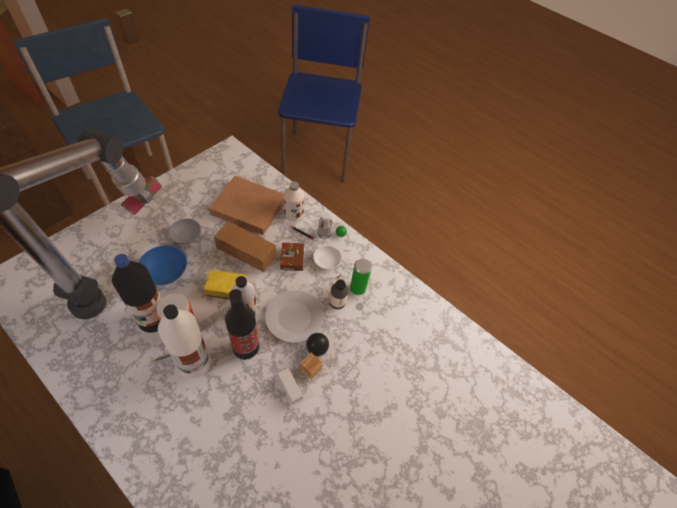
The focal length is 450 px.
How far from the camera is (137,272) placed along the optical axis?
1.104 meters

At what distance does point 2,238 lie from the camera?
2384 mm

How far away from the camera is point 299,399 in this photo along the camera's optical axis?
1.200 meters

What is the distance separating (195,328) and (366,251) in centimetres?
66.4

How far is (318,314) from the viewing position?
53.53 inches

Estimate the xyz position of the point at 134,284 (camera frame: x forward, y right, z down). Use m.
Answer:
(1.104, -0.502, 0.076)

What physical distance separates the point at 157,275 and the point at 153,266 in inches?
1.49

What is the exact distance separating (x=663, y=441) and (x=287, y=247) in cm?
197.1

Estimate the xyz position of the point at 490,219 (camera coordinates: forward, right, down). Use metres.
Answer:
(2.762, 0.937, -0.211)

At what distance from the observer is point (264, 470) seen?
111.0 cm

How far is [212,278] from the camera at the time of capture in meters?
1.372

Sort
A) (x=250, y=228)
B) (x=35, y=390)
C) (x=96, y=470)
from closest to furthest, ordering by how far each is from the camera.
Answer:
(x=250, y=228), (x=96, y=470), (x=35, y=390)

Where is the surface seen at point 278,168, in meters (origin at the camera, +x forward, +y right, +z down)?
(2.860, -0.381, -0.543)

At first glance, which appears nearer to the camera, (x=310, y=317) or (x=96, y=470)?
(x=310, y=317)

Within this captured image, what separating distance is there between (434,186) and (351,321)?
1.746m

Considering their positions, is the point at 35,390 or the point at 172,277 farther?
the point at 35,390

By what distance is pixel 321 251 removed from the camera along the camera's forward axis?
1.499 meters

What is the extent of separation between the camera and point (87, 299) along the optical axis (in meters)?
1.243

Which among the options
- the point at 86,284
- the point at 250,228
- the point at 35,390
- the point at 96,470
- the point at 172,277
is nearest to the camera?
the point at 86,284

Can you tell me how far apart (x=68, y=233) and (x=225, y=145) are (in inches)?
25.34

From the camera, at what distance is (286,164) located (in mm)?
2888

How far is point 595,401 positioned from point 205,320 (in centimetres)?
188.4
